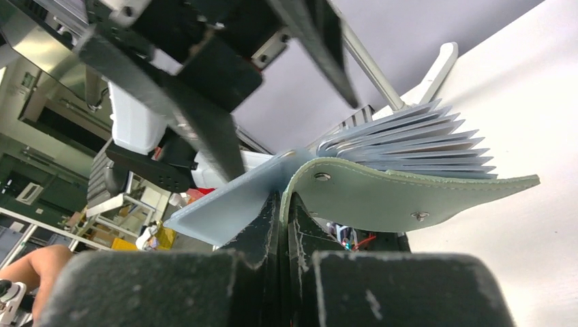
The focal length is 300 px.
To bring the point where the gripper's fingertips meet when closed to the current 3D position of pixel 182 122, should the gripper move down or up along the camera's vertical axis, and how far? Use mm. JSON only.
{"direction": "up", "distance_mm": 41}

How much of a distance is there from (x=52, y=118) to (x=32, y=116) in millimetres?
228

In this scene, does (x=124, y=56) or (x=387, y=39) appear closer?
(x=124, y=56)

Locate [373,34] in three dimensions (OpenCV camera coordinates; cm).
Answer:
(17.7, -26.7, 60.0)

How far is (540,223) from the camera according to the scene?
34.3 centimetres

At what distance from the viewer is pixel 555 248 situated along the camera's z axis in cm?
32.2

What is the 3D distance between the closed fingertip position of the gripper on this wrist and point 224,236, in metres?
0.042

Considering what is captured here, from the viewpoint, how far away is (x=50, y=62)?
0.583m

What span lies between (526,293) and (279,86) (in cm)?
57.4

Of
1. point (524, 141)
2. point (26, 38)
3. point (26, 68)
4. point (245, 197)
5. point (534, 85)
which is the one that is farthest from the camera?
point (26, 68)

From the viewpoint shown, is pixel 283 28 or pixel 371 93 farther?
pixel 371 93

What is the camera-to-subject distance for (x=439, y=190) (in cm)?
13.9

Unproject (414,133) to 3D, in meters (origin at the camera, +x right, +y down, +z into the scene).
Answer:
(0.064, -0.015, 0.147)

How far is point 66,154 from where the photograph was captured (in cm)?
460.8

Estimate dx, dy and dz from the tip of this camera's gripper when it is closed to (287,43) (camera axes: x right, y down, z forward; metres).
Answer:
(0.002, -0.101, 0.056)

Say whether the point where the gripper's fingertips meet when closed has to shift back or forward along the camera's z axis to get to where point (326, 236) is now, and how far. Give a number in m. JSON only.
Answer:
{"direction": "back", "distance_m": 0.060}

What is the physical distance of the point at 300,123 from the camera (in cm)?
77.6

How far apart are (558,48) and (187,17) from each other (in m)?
0.543

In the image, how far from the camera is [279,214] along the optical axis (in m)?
0.112

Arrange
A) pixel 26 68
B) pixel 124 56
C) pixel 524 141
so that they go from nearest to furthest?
pixel 124 56 → pixel 524 141 → pixel 26 68

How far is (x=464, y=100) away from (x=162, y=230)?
136.36 inches

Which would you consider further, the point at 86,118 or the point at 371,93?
the point at 86,118

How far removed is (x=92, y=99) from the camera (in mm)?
668

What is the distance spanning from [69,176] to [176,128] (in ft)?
18.195

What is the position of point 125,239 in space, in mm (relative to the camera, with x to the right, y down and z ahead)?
(-2257, 1046, 4085)

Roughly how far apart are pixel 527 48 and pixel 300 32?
528 millimetres

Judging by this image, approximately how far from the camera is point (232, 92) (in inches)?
8.36
